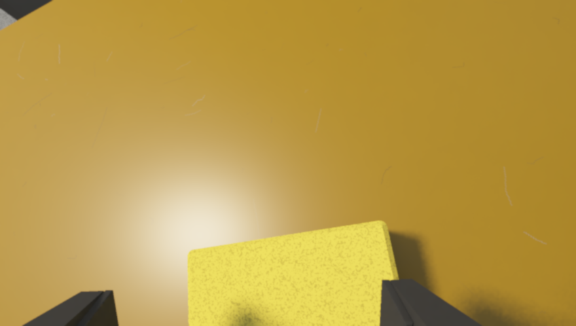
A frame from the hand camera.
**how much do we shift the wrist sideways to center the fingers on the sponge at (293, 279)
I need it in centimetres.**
right: 1.5 centimetres

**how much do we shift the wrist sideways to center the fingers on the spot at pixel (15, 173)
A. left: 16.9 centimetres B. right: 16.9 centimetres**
A.

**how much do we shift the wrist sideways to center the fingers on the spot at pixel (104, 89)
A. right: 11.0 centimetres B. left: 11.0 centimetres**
B.

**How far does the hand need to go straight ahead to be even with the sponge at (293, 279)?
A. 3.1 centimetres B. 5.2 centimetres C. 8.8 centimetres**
A.

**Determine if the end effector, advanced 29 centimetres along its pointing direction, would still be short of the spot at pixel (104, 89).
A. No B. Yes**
A.

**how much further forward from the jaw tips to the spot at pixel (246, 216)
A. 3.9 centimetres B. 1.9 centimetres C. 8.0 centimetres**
C.

